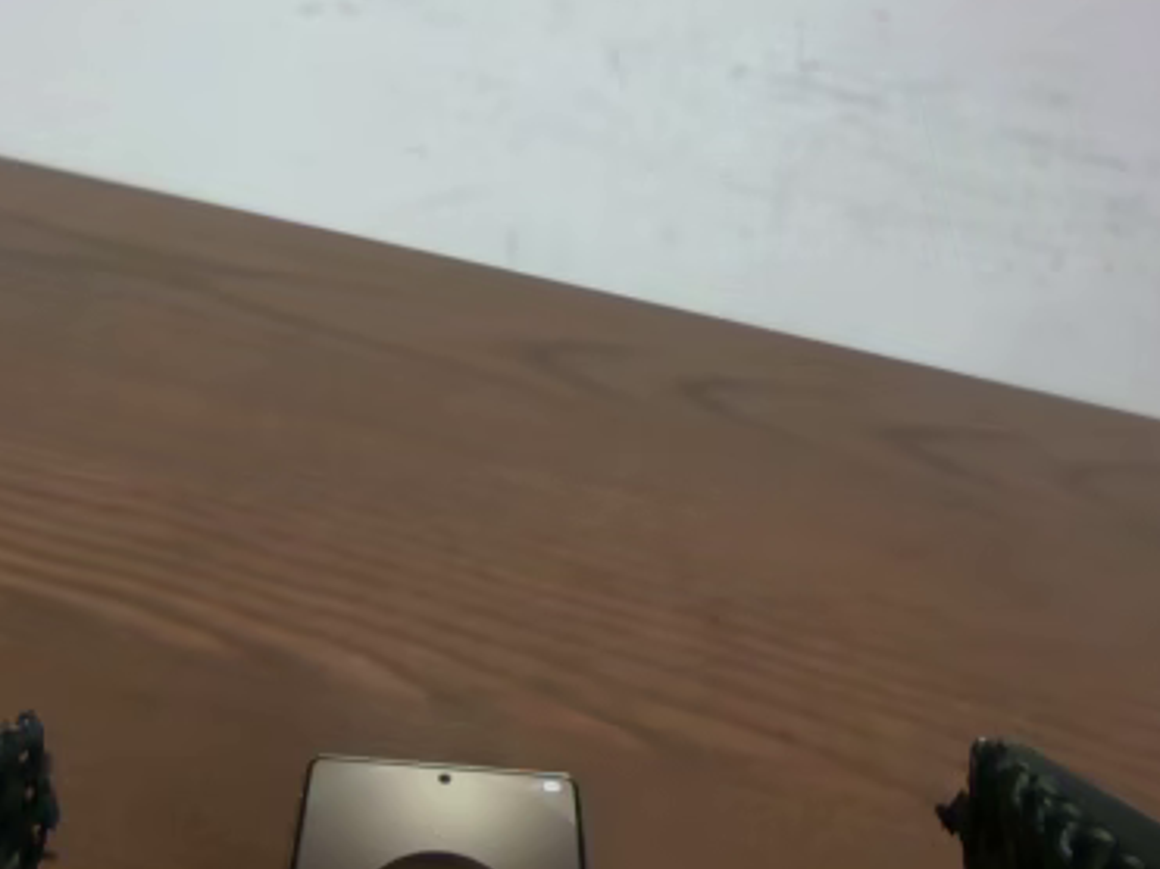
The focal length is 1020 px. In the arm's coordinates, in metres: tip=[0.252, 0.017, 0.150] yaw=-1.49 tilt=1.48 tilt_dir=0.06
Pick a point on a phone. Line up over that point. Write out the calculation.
Phone: at (439, 861)
Spot straight below the gripper: below the image
Error right in the image ≈ 0.009 m
Error up in the image ≈ 0.107 m
Image right, in the arm's axes = (cos(yaw), sin(yaw)) = (cos(-1.49), sin(-1.49)) = (0.081, -0.997)
Image up, in the arm's axes = (-sin(yaw), cos(yaw)) = (0.997, 0.081)
Move = error right × image right + error up × image up = 0.009 × (0.081, -0.997) + 0.107 × (0.997, 0.081) = (0.107, 0.000) m
Goal = tip + move = (0.252, 0.017) + (0.107, 0.000) = (0.359, 0.017) m
Distance to move = √(0.107² + 0.000²) = 0.107 m
Lined up already (within 0.02 m)? 0.107 ≥ 0.02, so no
